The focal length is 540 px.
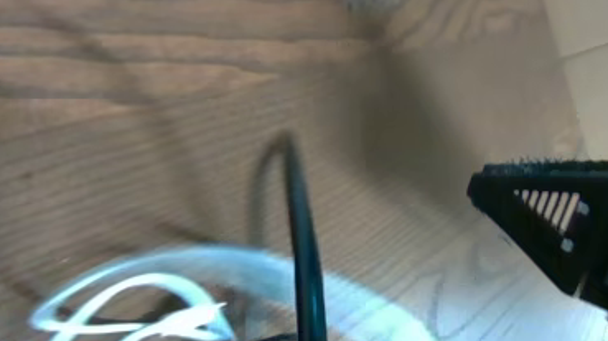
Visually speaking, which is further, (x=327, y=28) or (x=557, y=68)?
(x=557, y=68)

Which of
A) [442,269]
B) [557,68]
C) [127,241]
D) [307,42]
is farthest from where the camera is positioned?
[557,68]

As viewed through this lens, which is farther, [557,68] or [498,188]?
[557,68]

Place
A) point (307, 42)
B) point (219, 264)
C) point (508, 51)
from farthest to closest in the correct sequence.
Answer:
point (508, 51), point (307, 42), point (219, 264)

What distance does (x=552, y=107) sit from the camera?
28.71 inches

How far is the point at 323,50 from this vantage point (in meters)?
0.367

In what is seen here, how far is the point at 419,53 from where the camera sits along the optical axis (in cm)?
46.9

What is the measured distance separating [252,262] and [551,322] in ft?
1.415

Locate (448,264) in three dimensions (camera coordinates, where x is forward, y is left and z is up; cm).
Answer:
(43.3, -11.8, -7.7)

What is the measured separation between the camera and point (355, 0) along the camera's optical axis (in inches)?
16.08

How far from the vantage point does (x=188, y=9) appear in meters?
0.286

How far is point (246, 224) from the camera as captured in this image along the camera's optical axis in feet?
0.935

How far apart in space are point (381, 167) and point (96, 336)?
0.234 meters

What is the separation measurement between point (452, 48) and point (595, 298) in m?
0.322

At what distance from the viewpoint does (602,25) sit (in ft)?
2.527

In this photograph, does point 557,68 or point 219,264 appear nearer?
point 219,264

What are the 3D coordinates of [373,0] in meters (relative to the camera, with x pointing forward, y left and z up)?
(0.429, -0.055, 0.135)

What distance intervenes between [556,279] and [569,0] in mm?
659

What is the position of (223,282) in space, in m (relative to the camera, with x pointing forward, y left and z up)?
(0.265, 0.040, -0.056)

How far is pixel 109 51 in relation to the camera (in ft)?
0.810

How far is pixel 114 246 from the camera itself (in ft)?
0.749

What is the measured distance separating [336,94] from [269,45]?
64 millimetres

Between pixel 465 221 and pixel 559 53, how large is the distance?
0.479 metres
